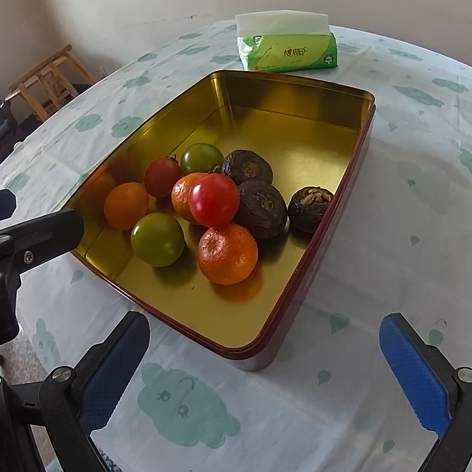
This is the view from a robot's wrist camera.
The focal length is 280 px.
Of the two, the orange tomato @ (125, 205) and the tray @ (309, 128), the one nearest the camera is the orange tomato.
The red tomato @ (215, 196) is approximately one inch in width.
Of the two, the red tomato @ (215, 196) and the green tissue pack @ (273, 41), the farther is the green tissue pack.
